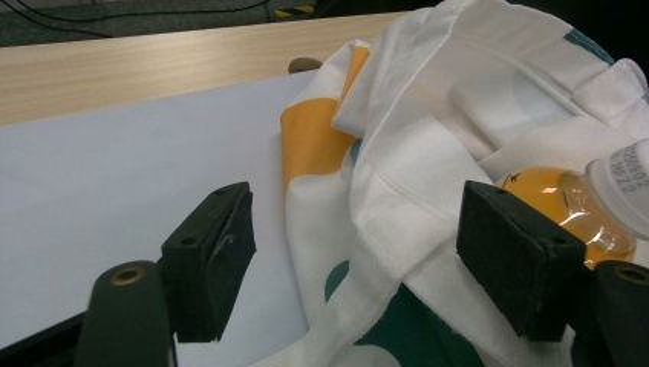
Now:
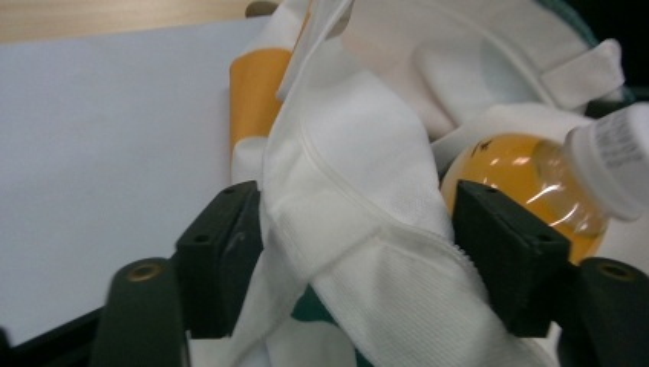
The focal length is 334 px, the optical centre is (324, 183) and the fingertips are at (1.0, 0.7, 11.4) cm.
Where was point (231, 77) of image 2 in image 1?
[283, 124]
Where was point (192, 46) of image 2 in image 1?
[246, 100]
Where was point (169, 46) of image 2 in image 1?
[227, 102]
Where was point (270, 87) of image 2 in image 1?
[319, 131]
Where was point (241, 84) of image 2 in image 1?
[292, 130]
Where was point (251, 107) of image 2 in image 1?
[303, 149]
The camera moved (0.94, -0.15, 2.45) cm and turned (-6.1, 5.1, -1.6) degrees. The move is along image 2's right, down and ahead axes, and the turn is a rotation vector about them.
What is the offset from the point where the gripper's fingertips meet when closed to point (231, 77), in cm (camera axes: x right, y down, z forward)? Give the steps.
Same point in image 1: (283, 124)
Lens distortion: small
With the camera's turn undone = (283, 124) rotated by (6.1, -5.1, 1.6) degrees = (253, 84)
Parallax in x = 253 − 231 = 22 px
Pixels from centre = 253 − 324 = -71 px
Depth = (focal length × move right − pixels from centre × move ahead) ÷ parallax = (334 × 0.94 − (-71) × 2.45) ÷ 22 = (313.96 − (-173.95)) ÷ 22 = 487.91 ÷ 22 = 22.2 cm
Right of the camera = (x − centre x) × depth ÷ focal length = (231 − 324) × 22.2 ÷ 334 = -6.2 cm
Down from the camera = (y − centre y) × depth ÷ focal length = (77 − 183) × 22.2 ÷ 334 = -7.0 cm
From the fingertips = (right, down, depth) − fingertips = (-6.2, -7.0, 22.2) − (1.0, 0.7, 11.4) = (-7.2, -7.7, 10.8) cm
Between the fingers? no
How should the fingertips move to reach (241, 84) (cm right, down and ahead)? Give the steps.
Same point in image 1: (292, 130)
Lens distortion: small
With the camera's turn undone = (292, 130) rotated by (6.1, -5.1, 1.6) degrees = (263, 90)
Parallax in x = 263 − 241 = 22 px
Pixels from centre = 263 − 324 = -61 px
Depth = (focal length × move right − pixels from centre × move ahead) ÷ parallax = (334 × 0.94 − (-61) × 2.45) ÷ 22 = (313.96 − (-149.45)) ÷ 22 = 463.41 ÷ 22 = 21.1 cm
Right of the camera = (x − centre x) × depth ÷ focal length = (241 − 324) × 21.1 ÷ 334 = -5.2 cm
Down from the camera = (y − centre y) × depth ÷ focal length = (84 − 183) × 21.1 ÷ 334 = -6.3 cm
From the fingertips = (right, down, depth) − fingertips = (-5.2, -6.3, 21.1) − (1.0, 0.7, 11.4) = (-6.2, -7.0, 9.7) cm
Between the fingers? no
